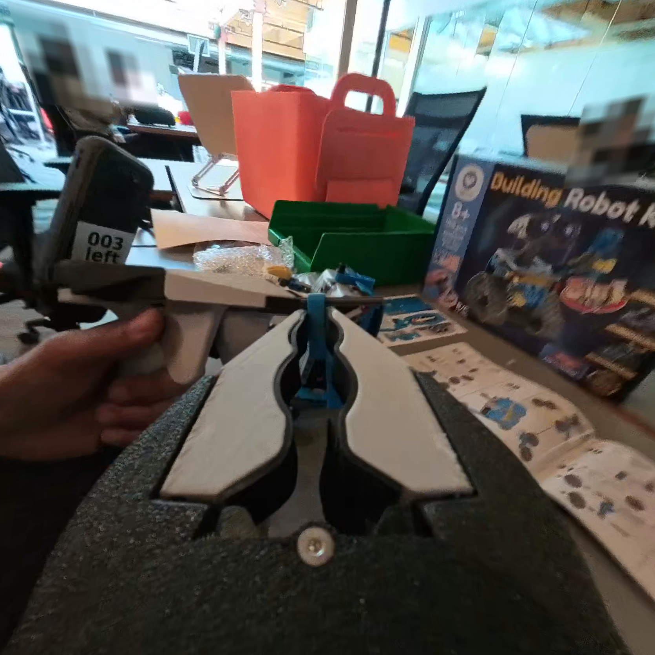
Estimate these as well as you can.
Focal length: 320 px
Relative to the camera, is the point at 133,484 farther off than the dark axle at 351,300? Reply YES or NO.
NO.
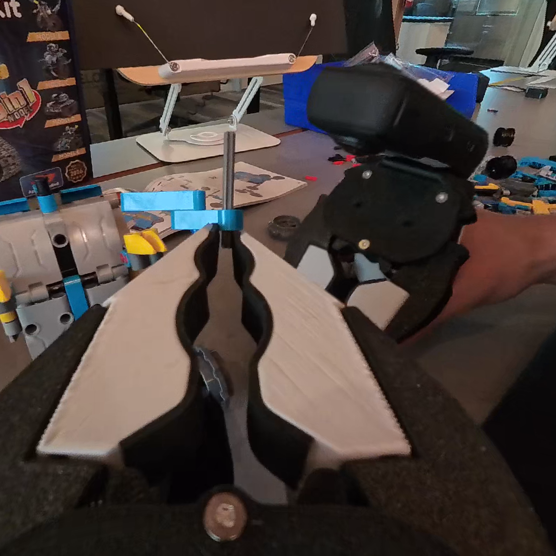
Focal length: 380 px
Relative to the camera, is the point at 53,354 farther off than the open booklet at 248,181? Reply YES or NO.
NO.
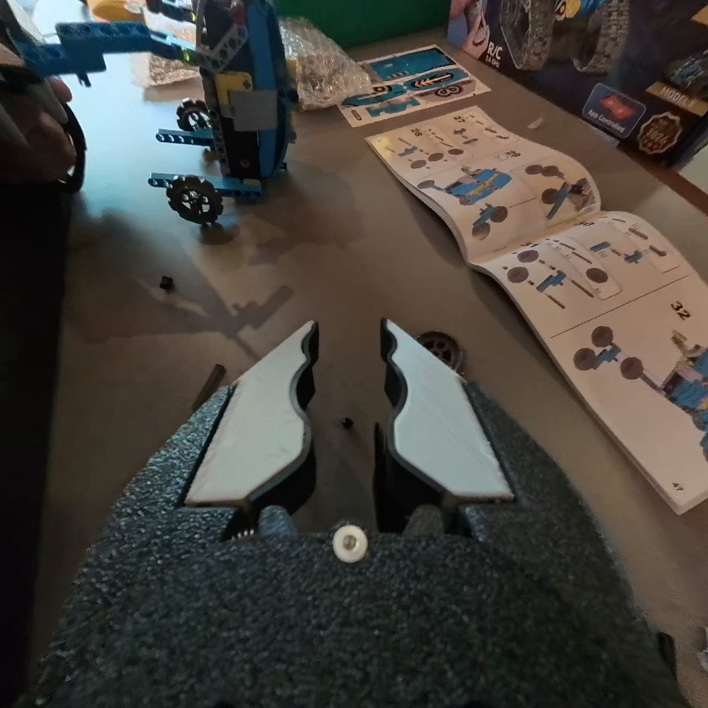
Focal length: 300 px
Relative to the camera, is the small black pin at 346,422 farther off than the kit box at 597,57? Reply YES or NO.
NO.
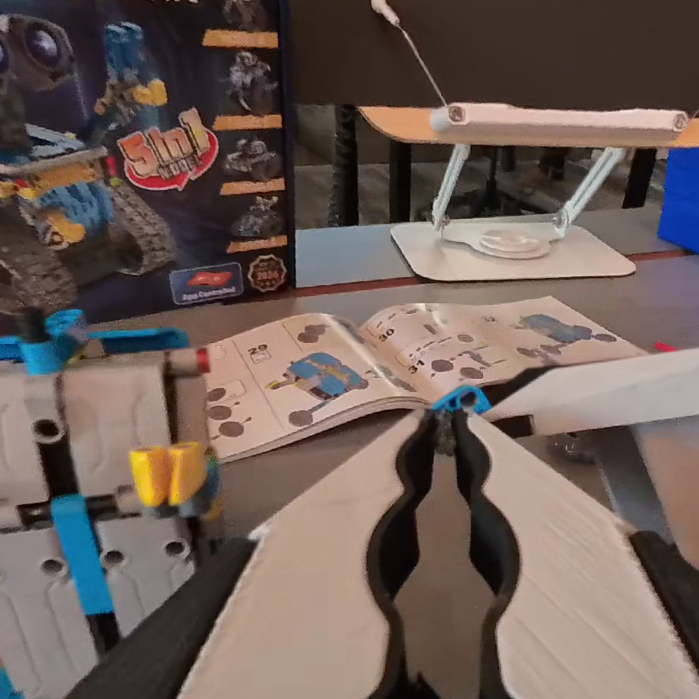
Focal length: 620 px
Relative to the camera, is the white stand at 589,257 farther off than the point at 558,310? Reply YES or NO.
YES.
